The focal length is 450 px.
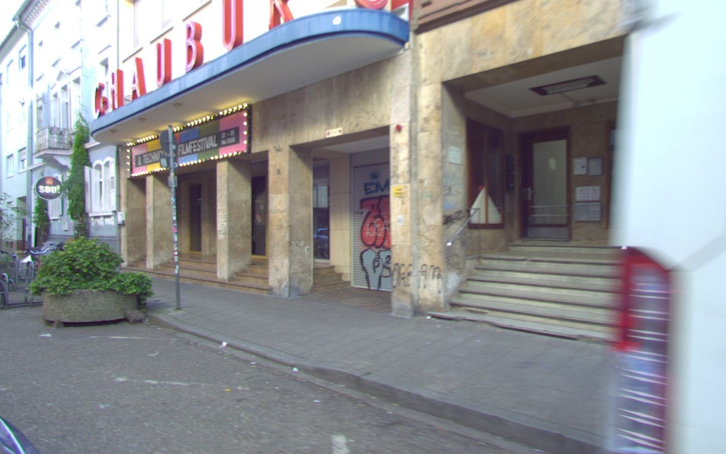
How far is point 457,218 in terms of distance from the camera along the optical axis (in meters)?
6.77

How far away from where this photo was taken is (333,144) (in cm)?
870

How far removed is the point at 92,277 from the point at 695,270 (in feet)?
27.9

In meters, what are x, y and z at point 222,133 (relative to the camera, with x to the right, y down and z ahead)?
(-3.24, -2.10, 10.42)

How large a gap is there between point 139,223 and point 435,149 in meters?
11.9

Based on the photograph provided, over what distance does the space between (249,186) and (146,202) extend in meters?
4.67

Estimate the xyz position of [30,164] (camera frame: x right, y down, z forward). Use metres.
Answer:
(-17.69, -3.24, 24.17)

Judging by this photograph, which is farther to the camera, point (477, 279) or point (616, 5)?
point (477, 279)

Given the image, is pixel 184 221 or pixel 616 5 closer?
pixel 616 5

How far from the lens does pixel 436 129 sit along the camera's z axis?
6.64 meters

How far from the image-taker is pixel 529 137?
907 cm

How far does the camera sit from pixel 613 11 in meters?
1.10

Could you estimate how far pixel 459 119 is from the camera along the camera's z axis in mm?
6893

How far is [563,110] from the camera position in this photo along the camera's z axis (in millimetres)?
8289

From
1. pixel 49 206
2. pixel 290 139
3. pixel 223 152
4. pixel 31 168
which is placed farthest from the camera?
pixel 31 168

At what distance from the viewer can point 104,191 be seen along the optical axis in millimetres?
16387

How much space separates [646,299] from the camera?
544 centimetres

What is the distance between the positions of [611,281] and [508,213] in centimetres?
301

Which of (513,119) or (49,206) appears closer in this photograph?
(513,119)

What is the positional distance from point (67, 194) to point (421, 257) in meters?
16.1

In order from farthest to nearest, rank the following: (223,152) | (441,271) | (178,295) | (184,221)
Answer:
(184,221) → (223,152) → (178,295) → (441,271)

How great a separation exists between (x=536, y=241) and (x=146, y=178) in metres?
11.2

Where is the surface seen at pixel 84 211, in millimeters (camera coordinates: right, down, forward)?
(-10721, -572, 17472)
